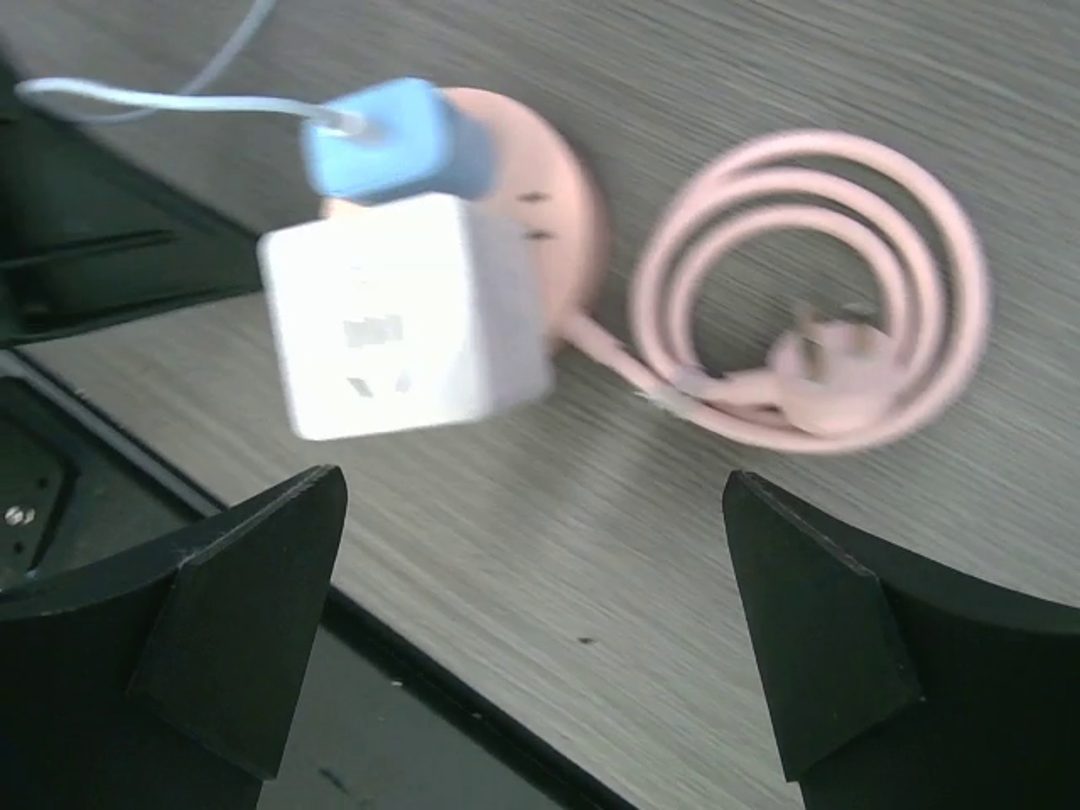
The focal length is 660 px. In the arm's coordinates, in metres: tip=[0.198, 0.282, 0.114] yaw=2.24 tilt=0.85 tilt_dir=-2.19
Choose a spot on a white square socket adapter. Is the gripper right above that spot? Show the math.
White square socket adapter: at (407, 311)
Spot straight below the gripper: (620, 435)
Offset right in the picture ≈ -0.037 m
Offset up in the picture ≈ 0.040 m
Picture right, in the arm's axes = (cos(yaw), sin(yaw)) = (cos(2.24), sin(2.24)) = (-0.620, 0.784)
Picture up, in the arm's axes = (-sin(yaw), cos(yaw)) = (-0.784, -0.620)
Move = offset right × picture right + offset up × picture up = -0.037 × (-0.620, 0.784) + 0.040 × (-0.784, -0.620) = (-0.008, -0.054) m
Goal = tip + move = (0.198, 0.282) + (-0.008, -0.054) = (0.190, 0.228) m
Length of the move = √((-0.008)² + (-0.054)²) = 0.055 m
Lined up (within 0.02 m)? 0.055 ≥ 0.02, so no
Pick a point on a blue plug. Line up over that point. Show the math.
Blue plug: at (426, 147)
Spot straight below the gripper: (620, 435)
Offset right in the picture ≈ -0.040 m
Offset up in the picture ≈ 0.086 m
Picture right, in the arm's axes = (cos(yaw), sin(yaw)) = (cos(2.24), sin(2.24)) = (-0.620, 0.784)
Picture up, in the arm's axes = (-sin(yaw), cos(yaw)) = (-0.784, -0.620)
Move = offset right × picture right + offset up × picture up = -0.040 × (-0.620, 0.784) + 0.086 × (-0.784, -0.620) = (-0.043, -0.085) m
Goal = tip + move = (0.198, 0.282) + (-0.043, -0.085) = (0.155, 0.197) m
Length of the move = √((-0.043)² + (-0.085)²) = 0.095 m
Lined up before the move (within 0.02 m)? 0.095 ≥ 0.02, so no
